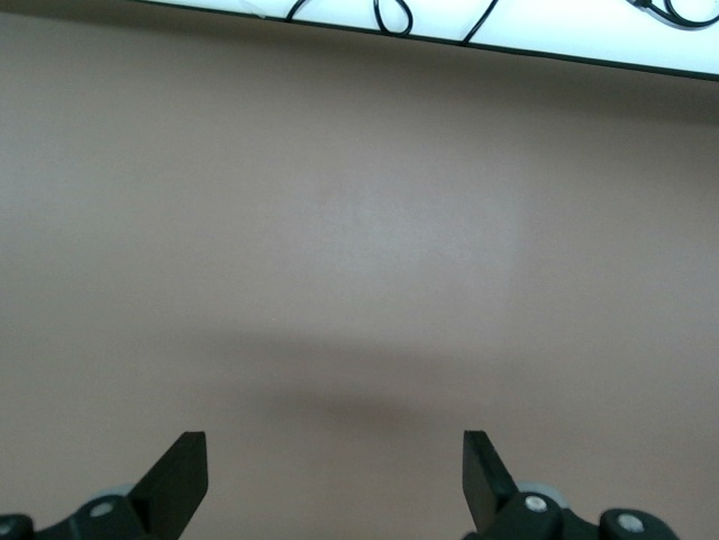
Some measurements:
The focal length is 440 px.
Input: I want to know how far the spot at column 160, row 299 is from the camera. Use a full sentence.
Output: The spot at column 160, row 299 sits 0.522 m from the camera.
Input: What distance is the spot at column 354, row 50 from the camera at? Use a full sentence.
Output: The camera sees the spot at column 354, row 50 at a depth of 0.520 m.
Input: How far is the spot at column 602, row 335 from where the picture was taken? Use a full sentence.
Output: The distance between the lens and the spot at column 602, row 335 is 0.514 m.
Input: What is the depth value of the spot at column 469, row 173? Use a full sentence.
Output: The depth of the spot at column 469, row 173 is 0.517 m.
Input: Report the depth value at the spot at column 415, row 298. Use a full sentence.
Output: The spot at column 415, row 298 is at a depth of 0.517 m.
Input: I'd like the distance from the camera to the spot at column 356, row 347. Use a full sentence.
Output: The distance between the lens and the spot at column 356, row 347 is 0.518 m.
Input: Guess how far the spot at column 655, row 127 is from the lens. Use a full sentence.
Output: The distance between the lens and the spot at column 655, row 127 is 0.514 m.
Input: distance from the spot at column 602, row 335 to the spot at column 356, row 347? Use a full sentence.
Output: Going straight from the spot at column 602, row 335 to the spot at column 356, row 347 covers 0.292 m.
